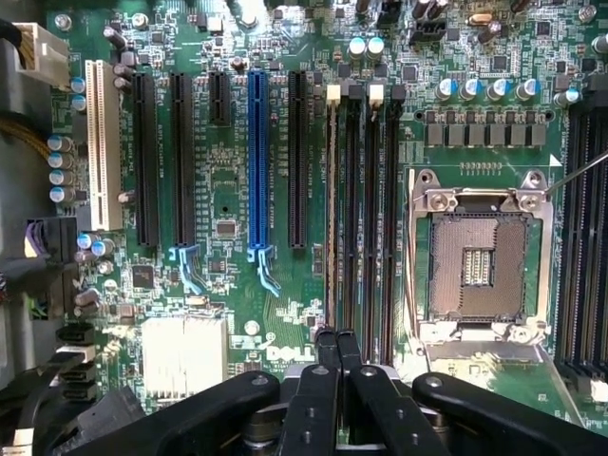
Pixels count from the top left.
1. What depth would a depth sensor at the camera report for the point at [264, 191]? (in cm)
~19.7 centimeters
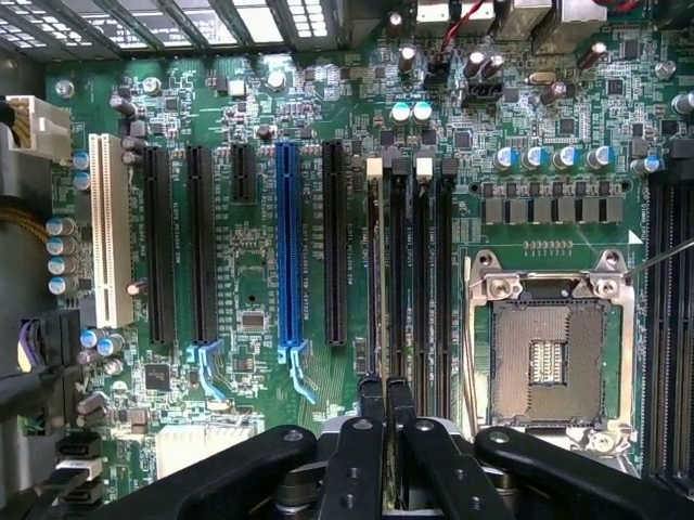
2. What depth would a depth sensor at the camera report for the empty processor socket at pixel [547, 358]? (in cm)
~19.1 centimeters
